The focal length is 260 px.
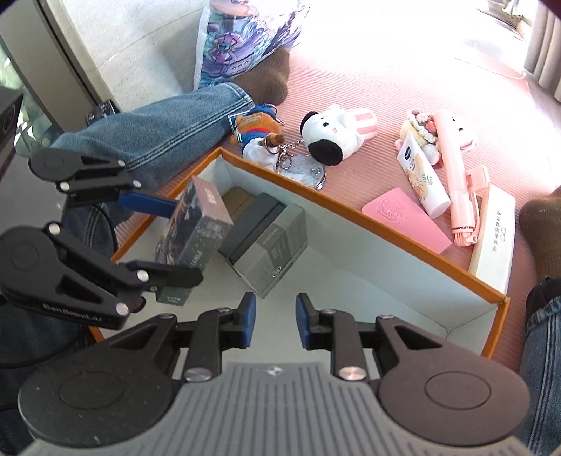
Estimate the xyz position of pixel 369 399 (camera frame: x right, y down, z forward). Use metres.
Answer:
(0.020, 0.036, 0.045)

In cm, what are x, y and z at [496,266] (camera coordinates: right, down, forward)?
(24.9, 3.6, 21.5)

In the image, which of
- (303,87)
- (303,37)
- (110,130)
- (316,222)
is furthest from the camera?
(303,37)

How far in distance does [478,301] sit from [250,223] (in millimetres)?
207

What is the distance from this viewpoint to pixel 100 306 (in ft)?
0.31

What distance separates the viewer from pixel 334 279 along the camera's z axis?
0.899 feet

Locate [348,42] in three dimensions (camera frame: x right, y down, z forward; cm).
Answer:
(21.7, -57.2, 60.5)

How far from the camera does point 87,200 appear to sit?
0.452 ft

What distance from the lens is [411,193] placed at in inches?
12.36

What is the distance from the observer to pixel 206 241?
0.15 m

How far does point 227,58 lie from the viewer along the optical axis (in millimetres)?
376

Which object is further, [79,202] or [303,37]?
[303,37]

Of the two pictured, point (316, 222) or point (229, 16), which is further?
point (229, 16)

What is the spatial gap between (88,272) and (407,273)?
0.22m

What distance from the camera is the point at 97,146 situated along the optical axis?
0.25 metres

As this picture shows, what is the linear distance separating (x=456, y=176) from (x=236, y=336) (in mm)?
305

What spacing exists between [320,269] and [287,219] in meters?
0.09

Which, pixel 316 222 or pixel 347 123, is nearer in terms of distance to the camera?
pixel 316 222

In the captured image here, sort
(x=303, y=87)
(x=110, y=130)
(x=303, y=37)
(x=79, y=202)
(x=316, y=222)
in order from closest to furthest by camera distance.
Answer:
1. (x=79, y=202)
2. (x=316, y=222)
3. (x=110, y=130)
4. (x=303, y=87)
5. (x=303, y=37)

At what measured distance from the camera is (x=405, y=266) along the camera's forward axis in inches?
7.54

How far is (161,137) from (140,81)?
0.631 ft

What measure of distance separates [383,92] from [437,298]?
1.427ft

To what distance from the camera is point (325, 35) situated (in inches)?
25.85
